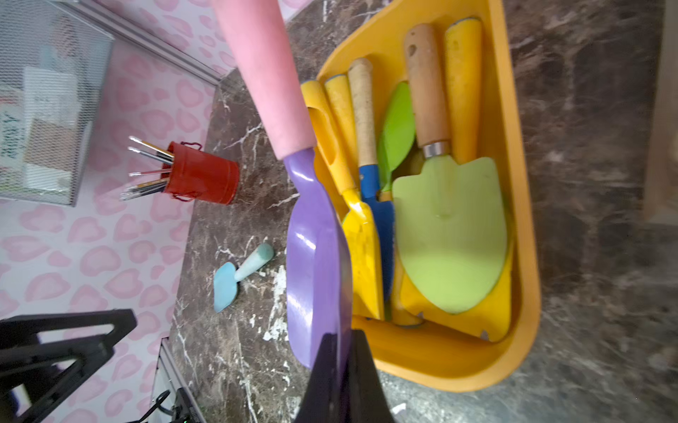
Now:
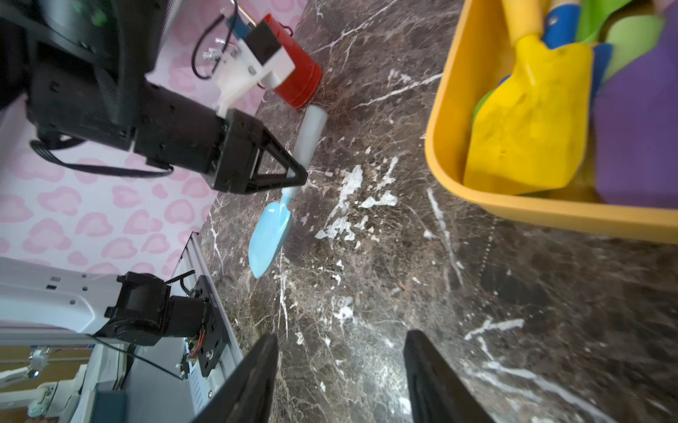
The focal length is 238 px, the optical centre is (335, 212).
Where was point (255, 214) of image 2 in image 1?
[212, 316]
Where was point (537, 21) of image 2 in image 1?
[350, 181]
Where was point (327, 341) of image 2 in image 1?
out of view
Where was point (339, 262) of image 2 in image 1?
[285, 363]
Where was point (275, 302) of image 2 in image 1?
[245, 409]
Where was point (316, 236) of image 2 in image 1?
[264, 338]
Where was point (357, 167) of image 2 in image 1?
[281, 268]
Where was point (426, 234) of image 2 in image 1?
hidden
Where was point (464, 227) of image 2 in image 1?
hidden
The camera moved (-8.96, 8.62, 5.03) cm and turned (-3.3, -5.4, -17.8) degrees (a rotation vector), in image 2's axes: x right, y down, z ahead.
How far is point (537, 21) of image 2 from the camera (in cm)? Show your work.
Same point in image 1: (350, 181)
Lens distortion: small, but non-square pixels can throw off triangulation
Depth by eye ~ 15.2 cm
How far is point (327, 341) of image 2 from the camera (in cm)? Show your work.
Same point in image 1: out of view, so can't triangulate
Depth by eye ~ 24.6 cm
